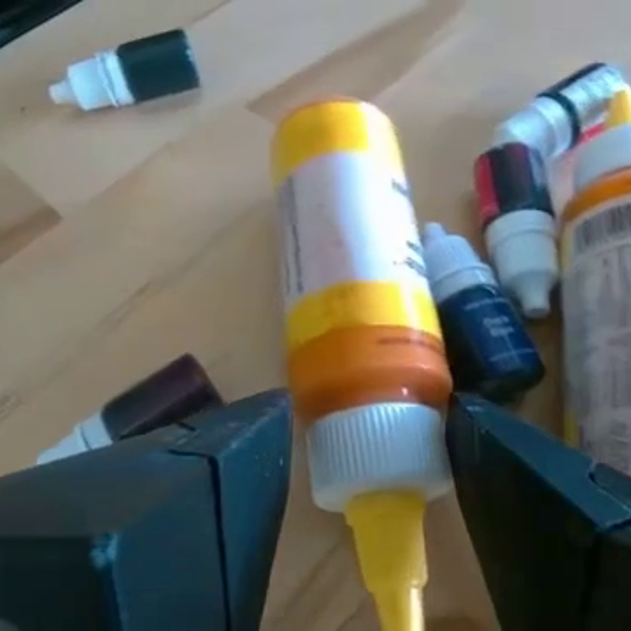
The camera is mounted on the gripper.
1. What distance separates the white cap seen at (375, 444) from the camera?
100 mm
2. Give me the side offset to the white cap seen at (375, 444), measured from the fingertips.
1 mm left
